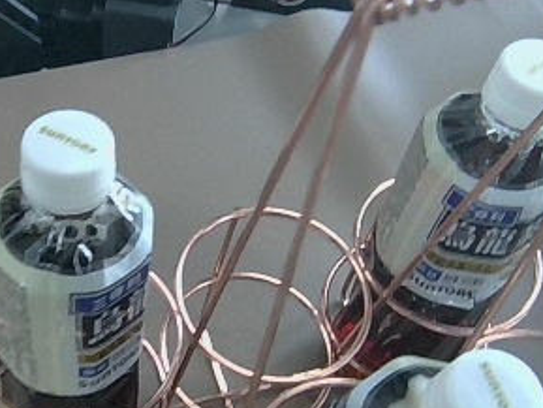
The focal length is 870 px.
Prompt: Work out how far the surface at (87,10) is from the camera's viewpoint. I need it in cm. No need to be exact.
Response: Approximately 62cm.

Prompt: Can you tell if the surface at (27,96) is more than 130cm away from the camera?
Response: No.

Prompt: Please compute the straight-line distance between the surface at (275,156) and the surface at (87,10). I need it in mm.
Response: Approximately 176mm.

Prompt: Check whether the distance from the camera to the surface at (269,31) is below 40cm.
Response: No.

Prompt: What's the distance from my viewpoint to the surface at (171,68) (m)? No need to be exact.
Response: Approximately 0.60m.

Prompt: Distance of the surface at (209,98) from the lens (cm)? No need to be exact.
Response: Approximately 59cm.

